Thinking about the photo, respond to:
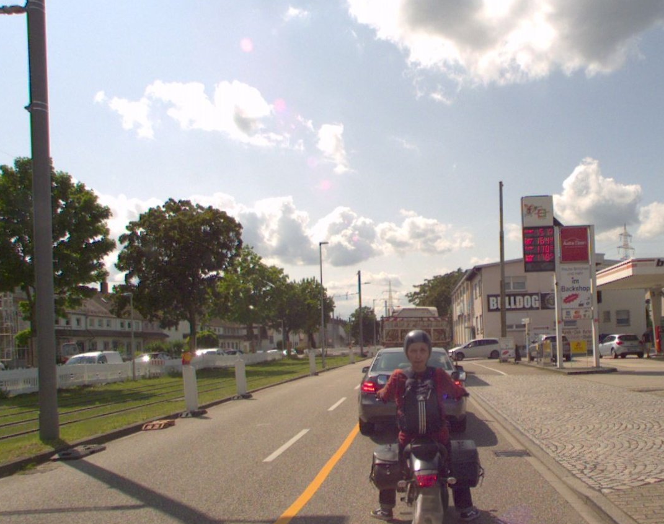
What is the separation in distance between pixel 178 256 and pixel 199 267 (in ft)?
4.73

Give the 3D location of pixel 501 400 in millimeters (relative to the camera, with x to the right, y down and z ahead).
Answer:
(4233, 3374, 14191)

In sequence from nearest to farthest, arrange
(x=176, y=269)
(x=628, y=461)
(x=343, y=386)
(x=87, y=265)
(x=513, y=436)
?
(x=628, y=461), (x=513, y=436), (x=343, y=386), (x=87, y=265), (x=176, y=269)

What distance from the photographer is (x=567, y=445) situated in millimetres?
7899

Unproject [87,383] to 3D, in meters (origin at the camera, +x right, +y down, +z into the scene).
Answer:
(-10.92, 5.58, 28.66)

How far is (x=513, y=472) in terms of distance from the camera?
6519mm

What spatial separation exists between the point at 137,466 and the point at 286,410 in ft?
19.9

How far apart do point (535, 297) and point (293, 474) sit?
4437cm

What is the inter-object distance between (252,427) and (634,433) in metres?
6.95

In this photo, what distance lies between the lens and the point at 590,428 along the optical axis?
8.99 metres

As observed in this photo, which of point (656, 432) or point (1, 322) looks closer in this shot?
point (656, 432)

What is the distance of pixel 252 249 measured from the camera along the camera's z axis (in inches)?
2461

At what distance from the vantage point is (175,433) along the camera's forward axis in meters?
11.8

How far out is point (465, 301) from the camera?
65.6 m

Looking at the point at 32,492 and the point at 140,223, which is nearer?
the point at 32,492

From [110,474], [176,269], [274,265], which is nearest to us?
[110,474]

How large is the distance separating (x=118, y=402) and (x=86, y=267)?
8.66m

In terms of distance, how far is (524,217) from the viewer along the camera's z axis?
25.0 metres

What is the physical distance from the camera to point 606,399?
12.6 m

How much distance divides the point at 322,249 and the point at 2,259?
21561 millimetres

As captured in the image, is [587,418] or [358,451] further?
[587,418]

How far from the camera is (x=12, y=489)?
7430 mm

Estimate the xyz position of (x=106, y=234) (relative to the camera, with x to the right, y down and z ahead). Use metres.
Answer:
(-9.79, -1.05, 28.77)
